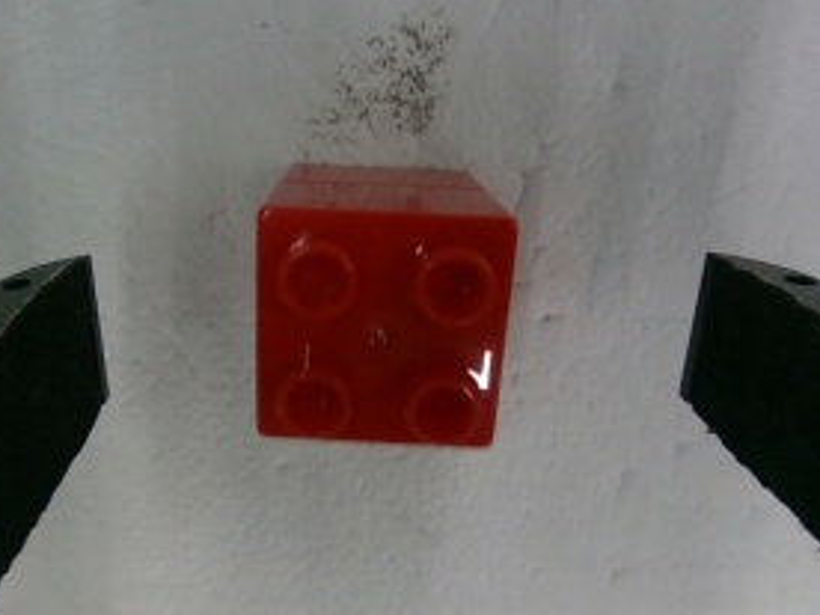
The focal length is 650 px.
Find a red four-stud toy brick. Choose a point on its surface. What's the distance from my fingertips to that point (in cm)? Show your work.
Where the fingertips would meet: at (373, 307), depth ≈ 11.2 cm
Red four-stud toy brick: at (384, 304), depth ≈ 7.8 cm
Forward = object depth - fingertip depth = 7.8 - 11.2 = -3.4 cm
Right of the fingertips ≈ -0.1 cm
Down from the fingertips ≈ -0.3 cm
Total distance = sqrt(forward^2 + right^2 + down^2) = sqrt((-3.4)^2 + (-0.1)^2 + (-0.3)^2) = 3.4 cm
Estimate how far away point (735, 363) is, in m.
0.087
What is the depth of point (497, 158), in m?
0.113
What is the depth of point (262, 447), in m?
0.132
